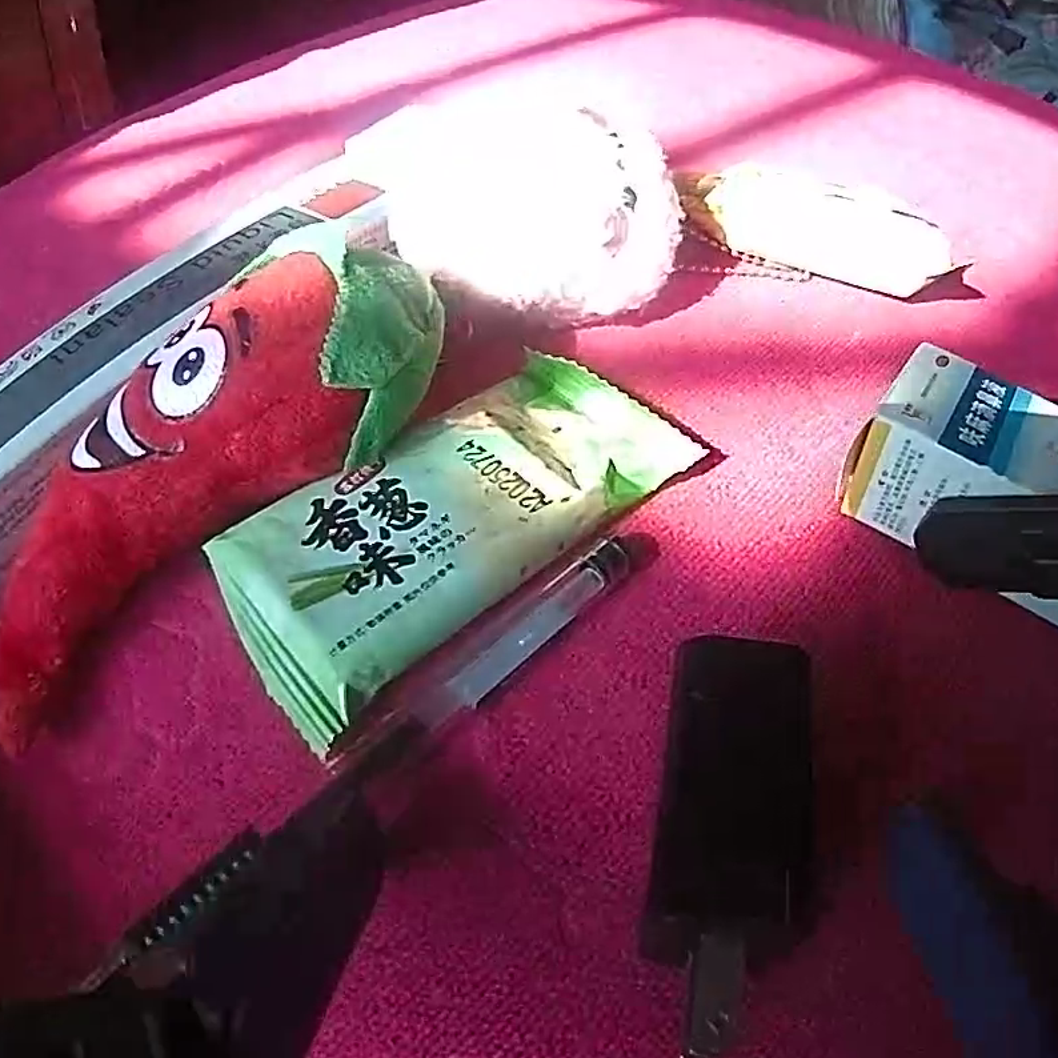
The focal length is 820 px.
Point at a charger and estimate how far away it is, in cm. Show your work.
Pixel: (729, 782)
Endpoints: (652, 840), (816, 861)
Apparent size = sqrt((816 - 652)**2 + (861 - 840)**2) = 165 px
Physical size ~ 2.2 cm
Depth = focal length * physical size / apparent size = 820 * 2.2 / 165 = 10.9 cm
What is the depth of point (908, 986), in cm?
11.4
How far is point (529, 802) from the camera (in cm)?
13.1
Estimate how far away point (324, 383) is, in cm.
13.3
